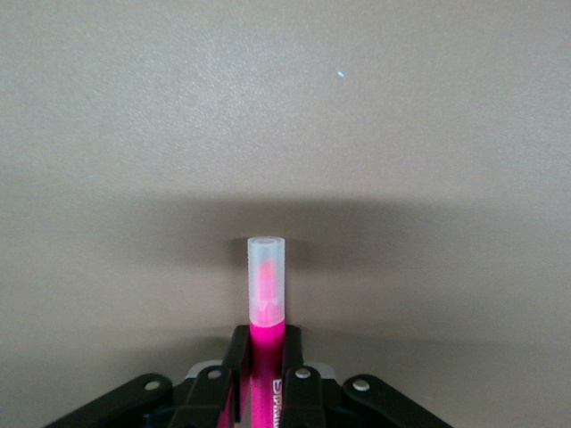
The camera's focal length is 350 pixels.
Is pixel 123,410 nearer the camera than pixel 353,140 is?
yes
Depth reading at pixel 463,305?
around 15.4 cm
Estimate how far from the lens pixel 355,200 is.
around 14.4 cm
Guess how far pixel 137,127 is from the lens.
around 13.6 cm
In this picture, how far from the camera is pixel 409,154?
around 14.2 cm
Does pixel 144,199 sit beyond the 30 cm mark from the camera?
no
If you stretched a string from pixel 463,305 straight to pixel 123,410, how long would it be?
around 13.9 cm
